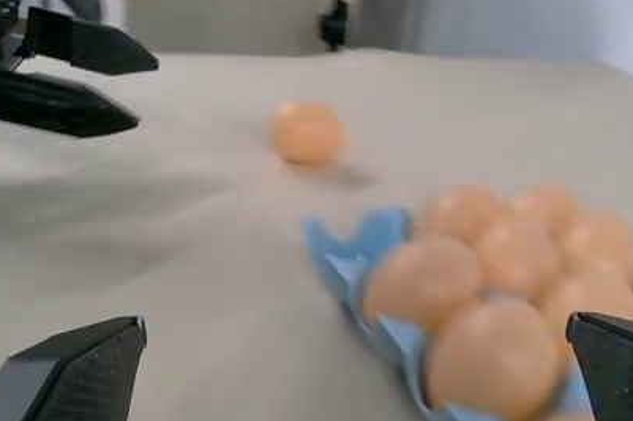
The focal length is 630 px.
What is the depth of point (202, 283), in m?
0.291
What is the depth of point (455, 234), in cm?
27.6
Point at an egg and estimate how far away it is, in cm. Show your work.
Pixel: (493, 357)
Endpoints: (433, 342), (559, 378)
Size in pixels = sqrt((559 - 433)**2 + (378 - 342)**2) = 131 px
Actual size ~ 4.1 cm
Depth = focal length * actual size / size in pixels = 630 * 4.1 / 131 = 19.7 cm
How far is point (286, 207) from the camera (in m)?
0.366
